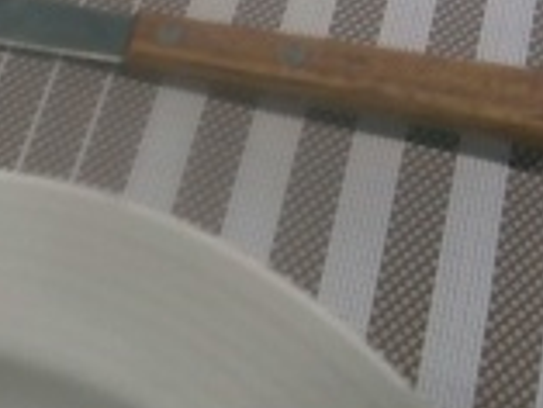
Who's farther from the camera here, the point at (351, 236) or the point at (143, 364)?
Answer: point at (351, 236)
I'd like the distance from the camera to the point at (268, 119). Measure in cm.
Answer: 17.2
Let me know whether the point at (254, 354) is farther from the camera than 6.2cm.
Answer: Yes.
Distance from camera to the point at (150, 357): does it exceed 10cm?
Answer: Yes.
